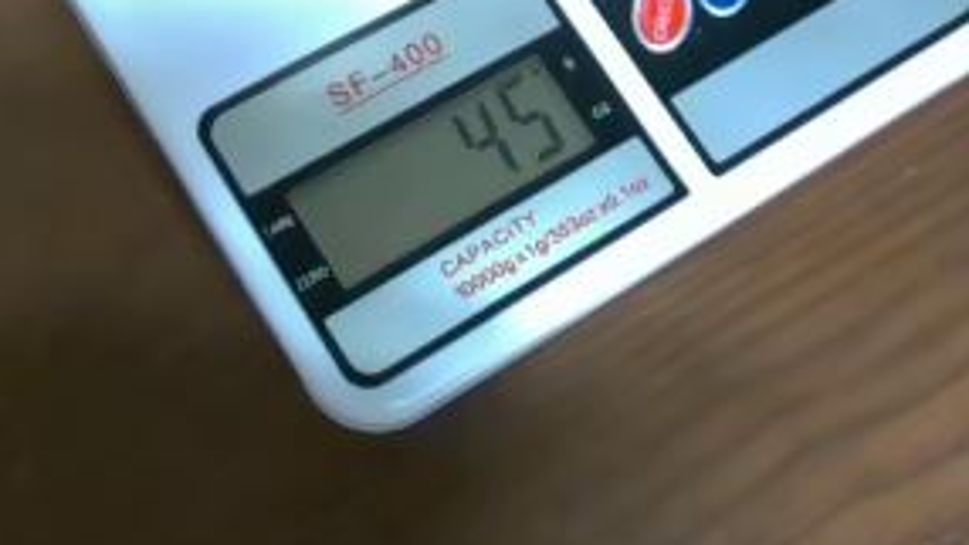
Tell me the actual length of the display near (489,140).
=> 5.1 cm
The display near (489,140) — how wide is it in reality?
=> 1.9 cm
